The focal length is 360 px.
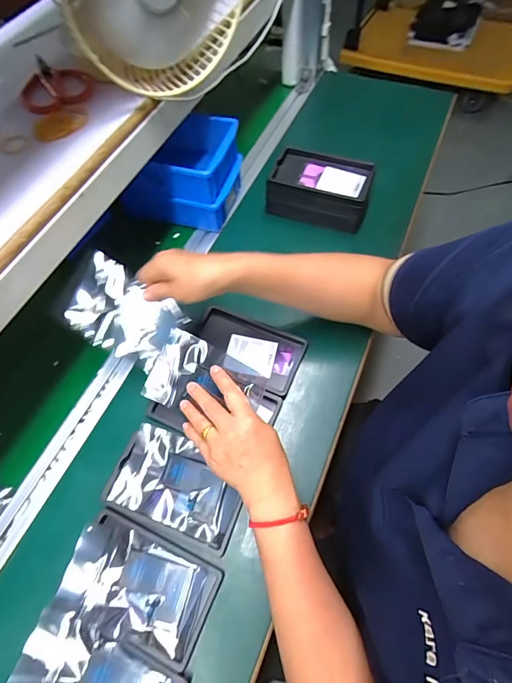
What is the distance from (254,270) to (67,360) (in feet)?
1.04

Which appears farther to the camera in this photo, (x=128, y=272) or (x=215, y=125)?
(x=215, y=125)

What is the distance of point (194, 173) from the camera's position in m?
0.52

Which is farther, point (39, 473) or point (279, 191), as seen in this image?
point (279, 191)

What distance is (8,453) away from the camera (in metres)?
0.47

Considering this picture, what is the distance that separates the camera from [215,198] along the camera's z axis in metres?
0.56

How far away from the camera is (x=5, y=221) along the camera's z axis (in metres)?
0.51

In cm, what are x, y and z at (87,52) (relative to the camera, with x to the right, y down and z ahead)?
(-16.4, -28.2, 34.8)

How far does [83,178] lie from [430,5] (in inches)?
89.06

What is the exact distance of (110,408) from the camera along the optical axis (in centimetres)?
50.2

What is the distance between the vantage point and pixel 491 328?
23.5 cm

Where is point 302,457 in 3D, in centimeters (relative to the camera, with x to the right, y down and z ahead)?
(5.8, 14.3, 43.9)

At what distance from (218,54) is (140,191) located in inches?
9.33

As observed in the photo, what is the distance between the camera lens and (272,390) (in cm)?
47.3

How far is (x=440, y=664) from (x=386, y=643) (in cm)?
6.9

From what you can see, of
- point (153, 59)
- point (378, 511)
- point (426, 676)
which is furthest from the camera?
point (153, 59)

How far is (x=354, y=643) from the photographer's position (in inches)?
12.05

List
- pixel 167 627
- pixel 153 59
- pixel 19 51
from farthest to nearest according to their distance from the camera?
1. pixel 19 51
2. pixel 153 59
3. pixel 167 627

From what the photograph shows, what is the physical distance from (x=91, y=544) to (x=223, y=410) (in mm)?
209

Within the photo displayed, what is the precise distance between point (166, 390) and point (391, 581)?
30.8cm

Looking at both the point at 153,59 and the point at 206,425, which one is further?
the point at 153,59

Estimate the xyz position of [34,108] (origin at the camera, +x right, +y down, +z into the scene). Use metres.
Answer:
(-0.257, -0.271, 0.414)

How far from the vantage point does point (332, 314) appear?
0.46 metres
